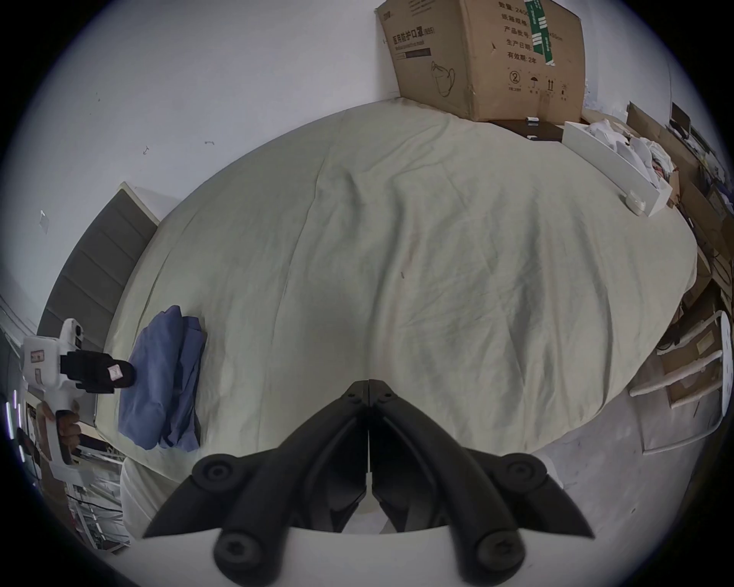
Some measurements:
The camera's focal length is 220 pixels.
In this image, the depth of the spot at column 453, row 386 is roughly 14 cm.
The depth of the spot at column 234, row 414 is 17 cm.
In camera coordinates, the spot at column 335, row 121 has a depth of 63 cm.
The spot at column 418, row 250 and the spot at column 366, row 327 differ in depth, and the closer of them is the spot at column 366, row 327.
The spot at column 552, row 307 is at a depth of 15 cm.
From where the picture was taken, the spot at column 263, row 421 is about 16 cm away.
